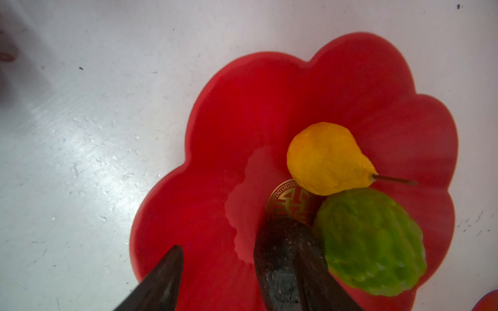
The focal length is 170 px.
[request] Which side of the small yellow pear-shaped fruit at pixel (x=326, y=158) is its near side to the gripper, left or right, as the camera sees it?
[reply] left
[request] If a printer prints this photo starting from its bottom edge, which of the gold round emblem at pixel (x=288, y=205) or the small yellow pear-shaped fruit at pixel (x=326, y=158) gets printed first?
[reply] the gold round emblem
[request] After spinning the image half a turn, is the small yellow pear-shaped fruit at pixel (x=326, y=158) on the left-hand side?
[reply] yes
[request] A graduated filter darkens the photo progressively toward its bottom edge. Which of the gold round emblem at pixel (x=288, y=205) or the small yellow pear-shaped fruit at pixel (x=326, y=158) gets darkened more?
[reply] the gold round emblem
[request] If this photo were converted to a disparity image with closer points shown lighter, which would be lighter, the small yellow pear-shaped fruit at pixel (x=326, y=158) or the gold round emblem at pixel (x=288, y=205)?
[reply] the small yellow pear-shaped fruit
